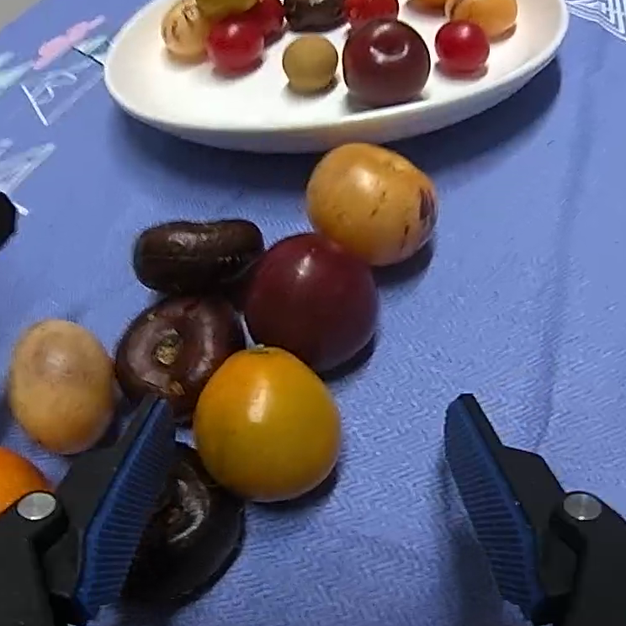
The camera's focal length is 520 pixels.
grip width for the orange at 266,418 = 3.7 centimetres
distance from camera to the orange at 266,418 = 11.6 centimetres
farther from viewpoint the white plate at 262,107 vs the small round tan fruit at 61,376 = the white plate
